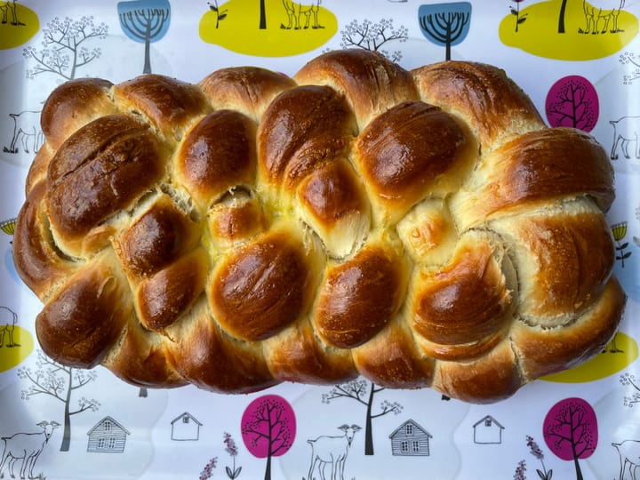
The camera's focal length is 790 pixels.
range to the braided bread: 17.5 inches.
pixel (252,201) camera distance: 17.7 inches.
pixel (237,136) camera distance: 17.9 inches.
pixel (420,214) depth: 17.6 inches.
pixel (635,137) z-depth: 21.7 inches.
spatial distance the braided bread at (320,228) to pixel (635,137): 9.9 inches.
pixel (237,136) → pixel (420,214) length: 4.5 inches.
